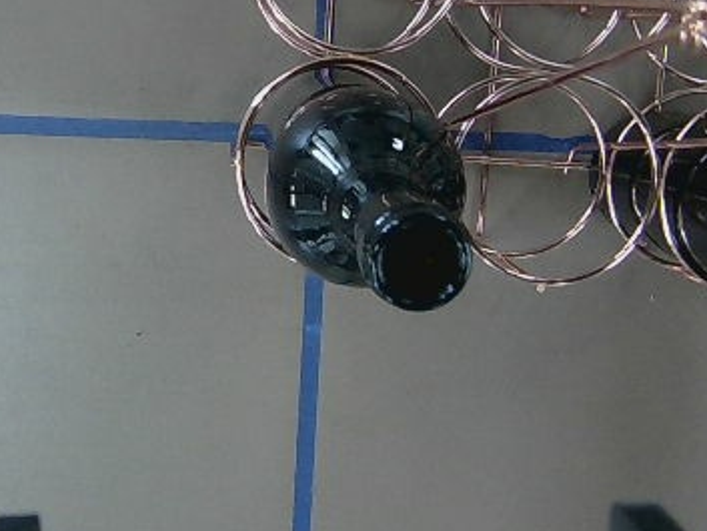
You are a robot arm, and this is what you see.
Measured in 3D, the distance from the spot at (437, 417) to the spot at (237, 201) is 160 mm.
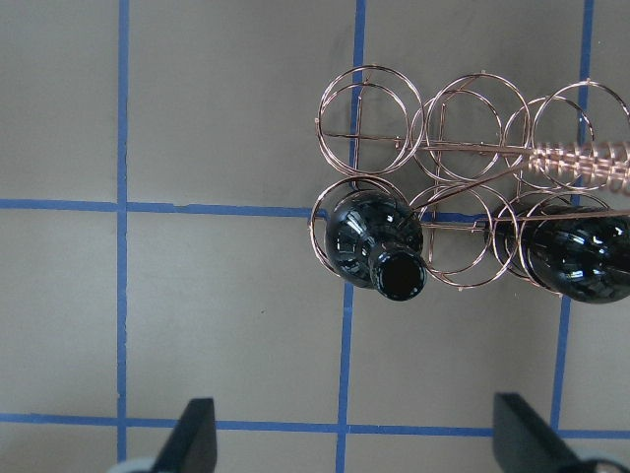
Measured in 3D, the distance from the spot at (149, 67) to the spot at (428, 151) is 299 mm.
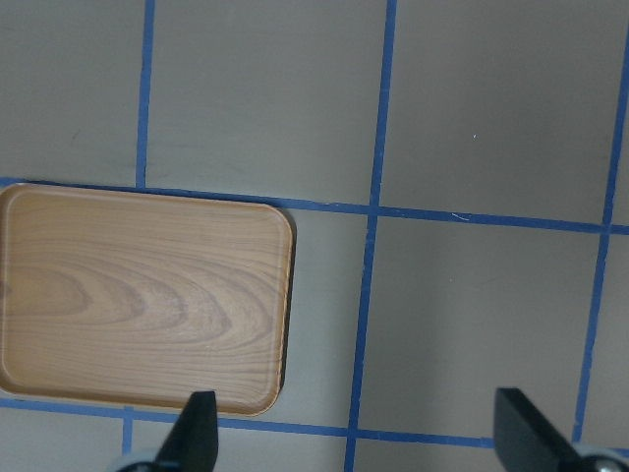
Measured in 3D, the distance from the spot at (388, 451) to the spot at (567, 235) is 299 mm.
